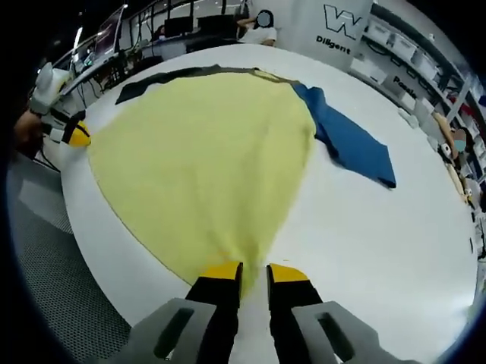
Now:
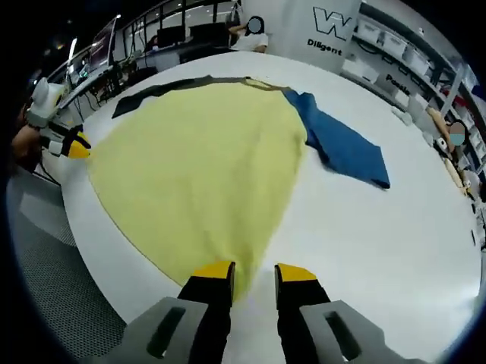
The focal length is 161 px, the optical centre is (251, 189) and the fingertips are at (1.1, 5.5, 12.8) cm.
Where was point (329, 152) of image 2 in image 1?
[338, 146]
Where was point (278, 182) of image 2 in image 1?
[286, 175]
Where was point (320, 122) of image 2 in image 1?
[329, 117]
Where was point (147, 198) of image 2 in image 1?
[149, 185]
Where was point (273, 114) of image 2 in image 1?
[282, 106]
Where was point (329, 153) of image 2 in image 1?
[338, 148]
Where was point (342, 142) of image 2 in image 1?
[350, 139]
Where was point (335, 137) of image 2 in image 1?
[343, 133]
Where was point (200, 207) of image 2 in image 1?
[205, 198]
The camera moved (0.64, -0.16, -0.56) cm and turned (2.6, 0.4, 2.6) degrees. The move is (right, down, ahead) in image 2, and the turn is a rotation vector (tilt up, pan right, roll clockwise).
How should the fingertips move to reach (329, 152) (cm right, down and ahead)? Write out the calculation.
Same point in image 1: (338, 146)
Lens distortion: too large to triangulate
Estimated depth ≈ 21.1 cm
Right of the camera ≈ 11.4 cm
Down from the camera ≈ -5.5 cm
From the fingertips = (right, down, depth) - fingertips = (11.4, -5.5, 21.1) - (1.1, 5.5, 12.8) = (10.3, -11.0, 8.3) cm
Would the fingertips close on that exact spot? no
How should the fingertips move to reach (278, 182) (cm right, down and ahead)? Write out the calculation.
Same point in image 1: (286, 175)
Lens distortion: small
With the camera's turn undone = (286, 175) rotated by (-2.6, -0.4, -2.6) degrees = (284, 181)
Disparity in x = 284 - 278 = 6 px, too small to triangulate
Estimated depth ≈ 17.9 cm
Right of the camera = (x - centre x) × depth / focal length = (278 - 251) × 17.9 / 161 = 3.0 cm
Down from the camera = (y - centre y) × depth / focal length = (182 - 189) × 17.9 / 161 = -0.8 cm
From the fingertips = (right, down, depth) - fingertips = (3.0, -0.8, 17.9) - (1.1, 5.5, 12.8) = (1.9, -6.3, 5.1) cm
Would the fingertips close on that exact spot? no
